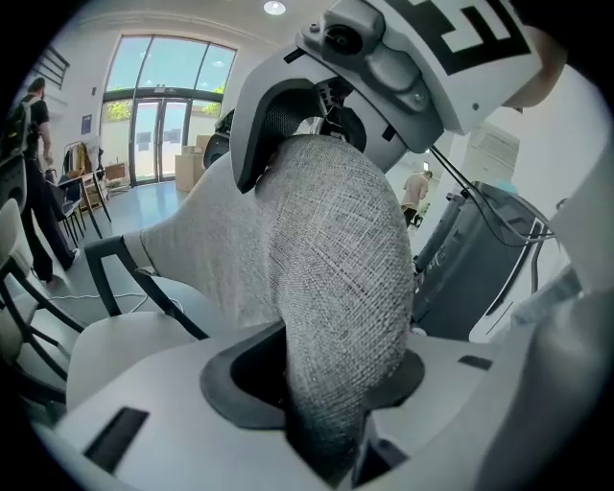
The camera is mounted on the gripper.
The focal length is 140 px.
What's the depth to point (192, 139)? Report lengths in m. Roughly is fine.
2.9

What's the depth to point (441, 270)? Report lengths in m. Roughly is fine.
0.7

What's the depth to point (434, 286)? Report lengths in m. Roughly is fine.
0.7

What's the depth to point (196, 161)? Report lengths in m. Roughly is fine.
2.2

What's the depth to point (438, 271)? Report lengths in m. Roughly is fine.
0.7

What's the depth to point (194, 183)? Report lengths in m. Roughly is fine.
2.4

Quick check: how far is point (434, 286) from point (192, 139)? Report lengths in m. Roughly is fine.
5.9

